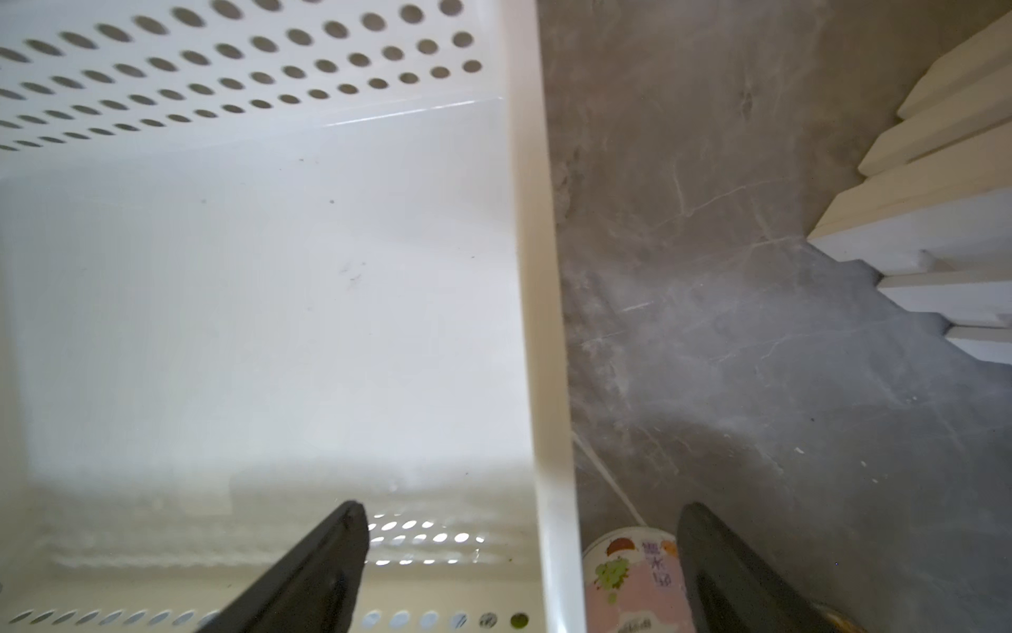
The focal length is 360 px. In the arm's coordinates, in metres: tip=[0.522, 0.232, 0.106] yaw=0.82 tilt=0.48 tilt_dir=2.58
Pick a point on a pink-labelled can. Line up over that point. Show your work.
Pink-labelled can: at (634, 581)
Where the gripper would land: (531, 424)
Gap right in the image ~ 0.044 m
Gap up in the image ~ -0.048 m
Image right, in the arm's axes = (cos(yaw), sin(yaw)) = (cos(0.82), sin(0.82)) = (0.682, 0.731)
Image up, in the arm's axes = (-sin(yaw), cos(yaw)) = (-0.731, 0.682)
Move = gap right * image right + gap up * image up = 0.044 * (0.682, 0.731) + (-0.048) * (-0.731, 0.682) = (0.065, -0.001) m
New position = tip + move = (0.522, 0.232) + (0.065, -0.001) = (0.587, 0.231) m
Length of the move = sqrt(0.065**2 + (-0.001)**2) = 0.065 m
Lined up to begin with (within 0.02 m)? 0.065 >= 0.02, so no
